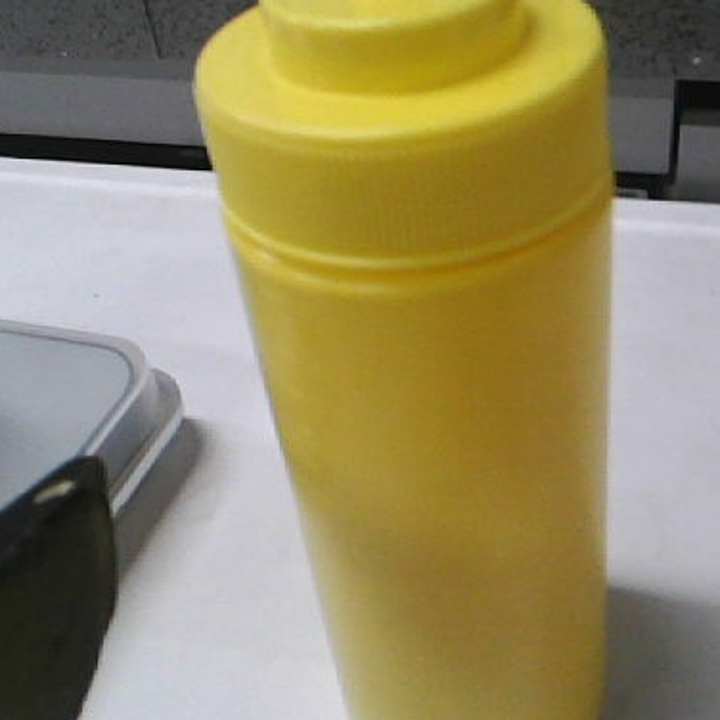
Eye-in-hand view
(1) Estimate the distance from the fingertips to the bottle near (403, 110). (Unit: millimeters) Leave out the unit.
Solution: 52
